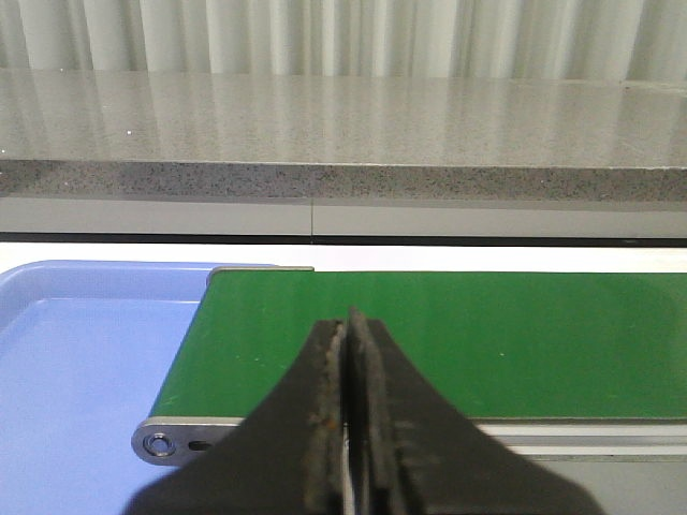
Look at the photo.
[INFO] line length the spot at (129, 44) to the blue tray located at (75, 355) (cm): 78
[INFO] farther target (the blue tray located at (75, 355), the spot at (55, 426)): blue tray located at (75, 355)
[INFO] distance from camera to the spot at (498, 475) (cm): 6
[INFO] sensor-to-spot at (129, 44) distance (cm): 101
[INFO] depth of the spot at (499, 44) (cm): 100
